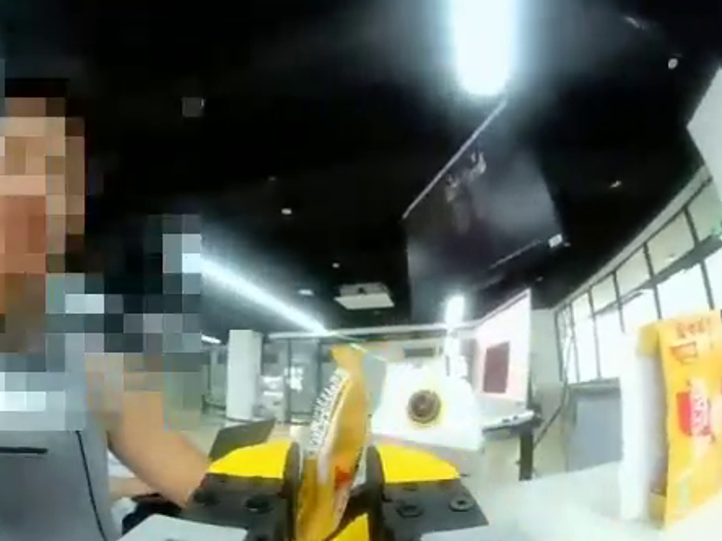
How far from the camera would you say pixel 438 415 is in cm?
19.8

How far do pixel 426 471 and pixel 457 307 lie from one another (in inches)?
32.14

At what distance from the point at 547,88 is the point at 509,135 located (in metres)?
1.816

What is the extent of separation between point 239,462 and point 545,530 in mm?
413

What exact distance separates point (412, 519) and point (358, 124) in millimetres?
2374

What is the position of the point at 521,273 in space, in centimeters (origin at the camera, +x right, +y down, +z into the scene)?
(32.7, 0.5, 65.1)

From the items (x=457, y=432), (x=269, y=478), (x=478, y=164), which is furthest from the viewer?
(x=478, y=164)

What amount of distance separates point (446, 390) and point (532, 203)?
0.511 m

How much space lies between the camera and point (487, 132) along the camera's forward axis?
717mm

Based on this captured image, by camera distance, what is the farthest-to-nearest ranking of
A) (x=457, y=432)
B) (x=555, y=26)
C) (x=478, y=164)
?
(x=555, y=26) > (x=478, y=164) > (x=457, y=432)

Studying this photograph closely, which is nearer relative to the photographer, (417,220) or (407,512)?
(407,512)

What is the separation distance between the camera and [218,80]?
1.759 meters

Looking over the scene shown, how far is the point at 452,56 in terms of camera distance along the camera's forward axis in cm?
170.0

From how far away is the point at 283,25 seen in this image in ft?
4.903

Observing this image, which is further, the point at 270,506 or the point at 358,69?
the point at 358,69

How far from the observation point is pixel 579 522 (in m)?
0.274

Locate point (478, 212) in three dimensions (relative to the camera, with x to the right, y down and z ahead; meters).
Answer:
(0.272, -0.134, 0.755)

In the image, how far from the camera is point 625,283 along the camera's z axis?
360.1 centimetres

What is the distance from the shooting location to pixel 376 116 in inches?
84.11

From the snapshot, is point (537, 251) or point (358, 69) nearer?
point (537, 251)

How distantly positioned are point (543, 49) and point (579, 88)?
18.05 inches

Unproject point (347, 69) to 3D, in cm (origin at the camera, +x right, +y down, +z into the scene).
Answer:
(-6.1, -120.5, 180.7)

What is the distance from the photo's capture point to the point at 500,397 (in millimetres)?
685
